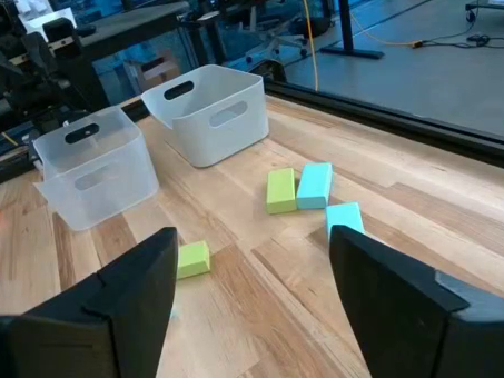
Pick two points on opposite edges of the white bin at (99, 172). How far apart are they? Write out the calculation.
Actual size ≈ 12.9 cm
Edge pixels: (42, 191), (146, 146)
Size in the image = √((146 - 42)² + (191 - 146)²) = 113 px
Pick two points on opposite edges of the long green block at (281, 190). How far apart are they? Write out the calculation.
Actual size ≈ 2.9 cm
Edge pixels: (267, 191), (295, 190)
Size in the image = √((295 - 267)² + (191 - 190)²) = 28 px
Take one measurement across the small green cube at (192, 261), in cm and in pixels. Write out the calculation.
Actual size ≈ 2.9 cm
Edge pixels: (188, 245), (195, 274)
Size in the image = √((195 - 188)² + (274 - 245)²) = 30 px
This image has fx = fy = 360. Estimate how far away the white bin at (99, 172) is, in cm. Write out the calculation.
Distance from the camera = focal length × actual size / size in the image = 360 × 12.9 / 113 = 41.1 cm
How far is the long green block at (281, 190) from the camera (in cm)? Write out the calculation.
Distance from the camera = focal length × actual size / size in the image = 360 × 2.9 / 28 = 37.3 cm
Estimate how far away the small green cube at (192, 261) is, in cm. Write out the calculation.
Distance from the camera = focal length × actual size / size in the image = 360 × 2.9 / 30 = 34.8 cm
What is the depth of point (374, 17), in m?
4.021
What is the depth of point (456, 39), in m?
2.883
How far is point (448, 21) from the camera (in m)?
3.227
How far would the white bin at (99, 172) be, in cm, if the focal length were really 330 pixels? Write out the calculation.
Distance from the camera = focal length × actual size / size in the image = 330 × 12.9 / 113 = 37.7 cm
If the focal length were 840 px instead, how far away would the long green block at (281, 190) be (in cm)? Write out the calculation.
Distance from the camera = focal length × actual size / size in the image = 840 × 2.9 / 28 = 87.0 cm
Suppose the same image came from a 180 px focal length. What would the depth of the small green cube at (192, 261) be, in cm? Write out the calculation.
Distance from the camera = focal length × actual size / size in the image = 180 × 2.9 / 30 = 17.4 cm
